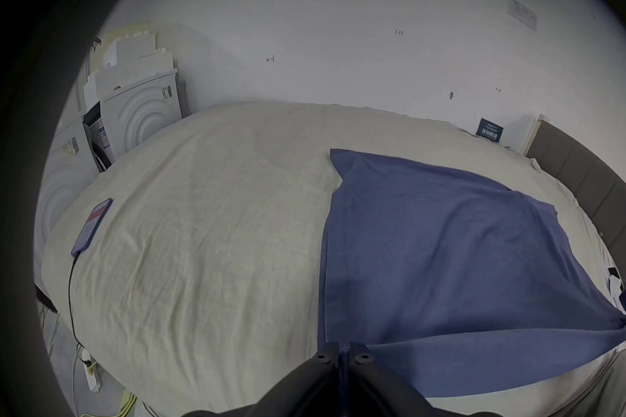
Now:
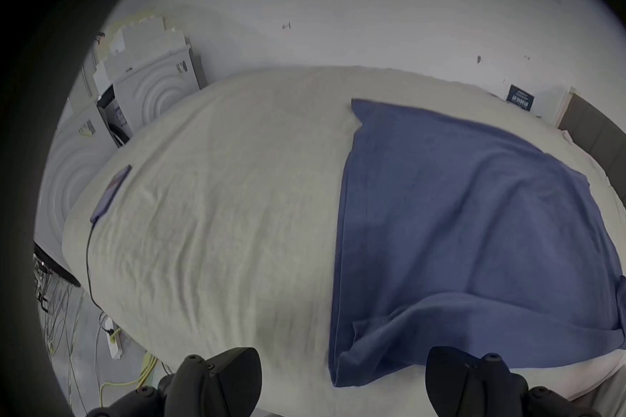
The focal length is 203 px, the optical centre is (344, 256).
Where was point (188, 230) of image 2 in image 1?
[177, 290]
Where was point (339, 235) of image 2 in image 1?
[324, 303]
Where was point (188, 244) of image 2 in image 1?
[178, 305]
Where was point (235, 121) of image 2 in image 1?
[216, 166]
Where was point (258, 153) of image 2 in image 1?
[241, 209]
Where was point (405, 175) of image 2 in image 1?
[381, 236]
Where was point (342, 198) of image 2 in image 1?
[324, 264]
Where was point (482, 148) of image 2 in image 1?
[453, 196]
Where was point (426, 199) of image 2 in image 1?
[401, 260]
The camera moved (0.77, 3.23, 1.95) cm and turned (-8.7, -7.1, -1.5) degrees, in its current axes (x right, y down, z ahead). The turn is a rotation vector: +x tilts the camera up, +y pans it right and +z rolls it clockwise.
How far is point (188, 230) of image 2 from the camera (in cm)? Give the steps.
Match in image 1: (177, 290)
Lens distortion: too large to triangulate
Depth ≈ 17.6 cm
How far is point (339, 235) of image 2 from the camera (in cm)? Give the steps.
Match in image 1: (324, 303)
Lens distortion: small
Without the rotation = (324, 303) rotated by (8.7, 7.1, 1.5) degrees = (349, 271)
Disparity in y = 271 − 235 = 36 px
Pixels from centre = 271 − 256 = 15 px
Depth = (focal length × move down − pixels from centre × move ahead) ÷ disparity = (203 × 3.23 − 15 × 1.95) ÷ 36 = (655.69 − 29.25) ÷ 36 = 626.44 ÷ 36 = 17.4 cm
